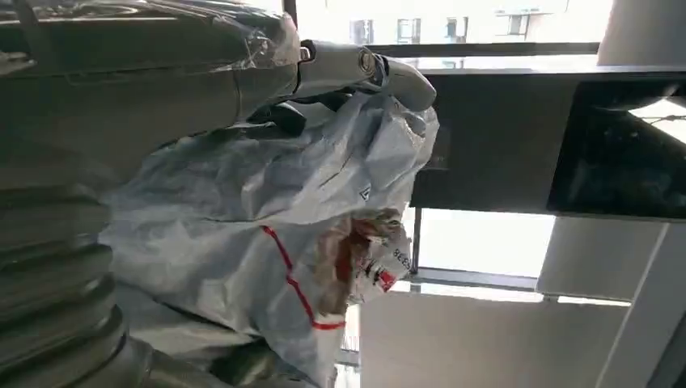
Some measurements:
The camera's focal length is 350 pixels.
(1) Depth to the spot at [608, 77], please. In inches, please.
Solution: approx. 12.3 in
